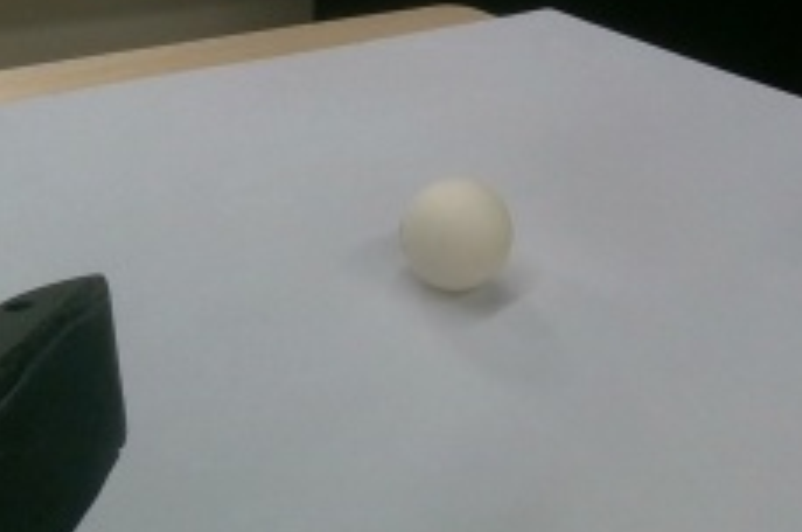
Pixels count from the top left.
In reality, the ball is 4 cm wide.
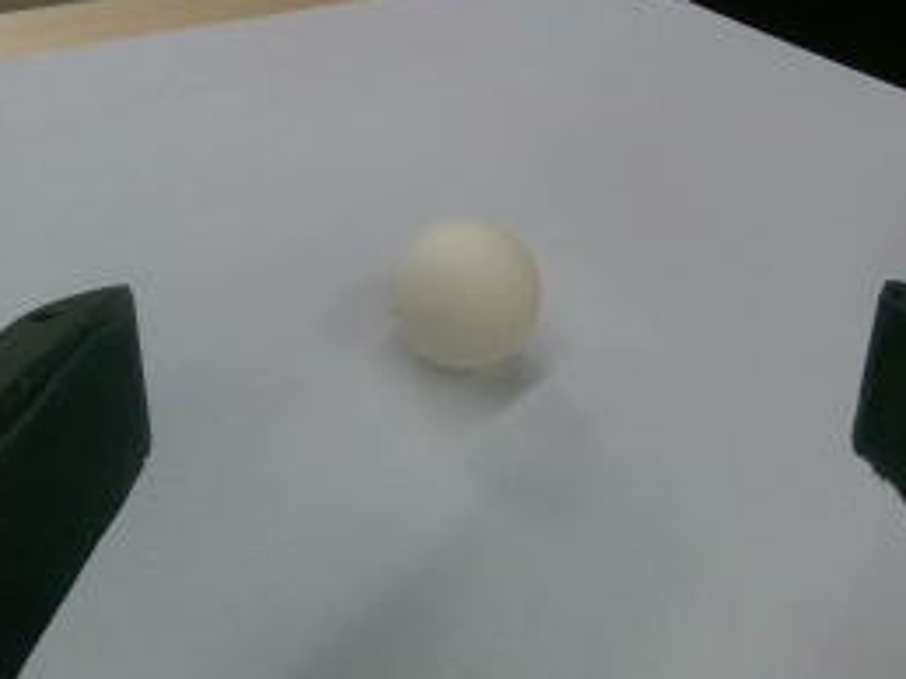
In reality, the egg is 4 cm wide.
